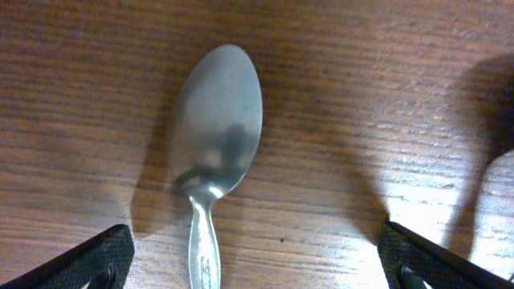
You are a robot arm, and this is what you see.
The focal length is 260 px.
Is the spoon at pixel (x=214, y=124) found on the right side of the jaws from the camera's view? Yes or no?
No
